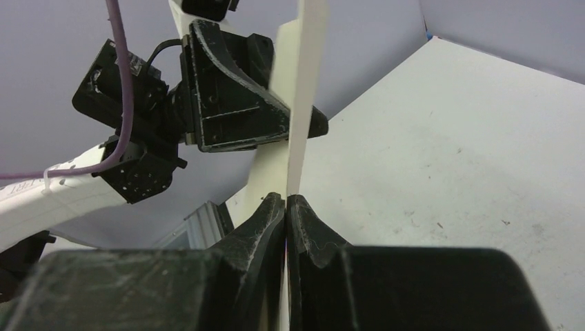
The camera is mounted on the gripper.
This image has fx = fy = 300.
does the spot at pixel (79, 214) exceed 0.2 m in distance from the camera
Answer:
Yes.
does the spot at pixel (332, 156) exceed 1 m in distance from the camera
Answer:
No.
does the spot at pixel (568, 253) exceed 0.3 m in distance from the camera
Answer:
Yes.
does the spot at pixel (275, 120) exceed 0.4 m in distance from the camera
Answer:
No.
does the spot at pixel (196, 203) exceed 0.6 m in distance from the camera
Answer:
Yes.
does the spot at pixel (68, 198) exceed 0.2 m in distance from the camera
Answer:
Yes.
